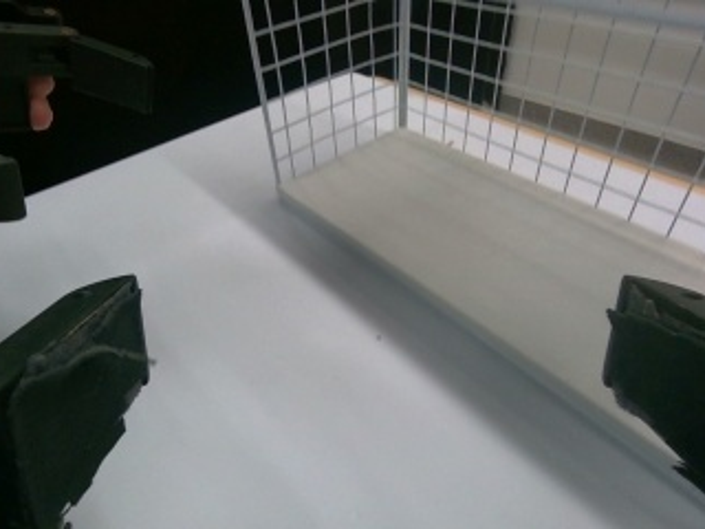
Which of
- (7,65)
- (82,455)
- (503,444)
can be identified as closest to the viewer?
(82,455)

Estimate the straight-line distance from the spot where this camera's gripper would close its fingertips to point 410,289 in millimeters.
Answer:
221

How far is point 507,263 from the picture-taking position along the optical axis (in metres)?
0.33

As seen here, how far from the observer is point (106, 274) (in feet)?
1.20

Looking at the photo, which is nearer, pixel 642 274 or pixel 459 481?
pixel 459 481

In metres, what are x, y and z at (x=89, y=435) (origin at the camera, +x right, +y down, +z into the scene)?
(-0.039, 0.025, 0.068)

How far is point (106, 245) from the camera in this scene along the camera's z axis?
393 mm

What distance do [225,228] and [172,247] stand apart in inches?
1.81

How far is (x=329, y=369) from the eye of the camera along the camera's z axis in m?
0.29

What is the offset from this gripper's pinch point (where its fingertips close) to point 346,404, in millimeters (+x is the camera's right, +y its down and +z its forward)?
(-7, 72, 158)

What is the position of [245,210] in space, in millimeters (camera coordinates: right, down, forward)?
(-94, -47, 418)

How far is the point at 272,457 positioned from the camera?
0.25 metres

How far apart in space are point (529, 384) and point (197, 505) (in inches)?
7.38

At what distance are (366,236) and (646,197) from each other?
0.22m

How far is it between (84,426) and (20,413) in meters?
0.01

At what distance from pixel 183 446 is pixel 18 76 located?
0.649 ft

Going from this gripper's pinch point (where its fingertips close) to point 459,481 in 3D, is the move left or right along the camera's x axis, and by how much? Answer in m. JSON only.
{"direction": "right", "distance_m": 0.048}

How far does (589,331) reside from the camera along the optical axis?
28.0 centimetres

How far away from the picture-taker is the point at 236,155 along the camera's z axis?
493mm

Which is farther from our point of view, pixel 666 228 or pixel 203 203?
pixel 203 203

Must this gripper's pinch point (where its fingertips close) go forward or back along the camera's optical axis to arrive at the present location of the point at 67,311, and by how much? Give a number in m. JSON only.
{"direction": "back", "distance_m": 0.042}

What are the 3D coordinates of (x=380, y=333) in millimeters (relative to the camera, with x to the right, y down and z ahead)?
(17, 44, 306)

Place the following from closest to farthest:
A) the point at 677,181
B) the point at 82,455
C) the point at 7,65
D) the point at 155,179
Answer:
the point at 82,455 → the point at 7,65 → the point at 677,181 → the point at 155,179

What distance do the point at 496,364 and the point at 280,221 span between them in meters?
0.21

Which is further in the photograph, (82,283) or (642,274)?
(82,283)

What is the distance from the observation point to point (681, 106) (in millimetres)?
1390

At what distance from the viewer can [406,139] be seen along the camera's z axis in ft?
1.52
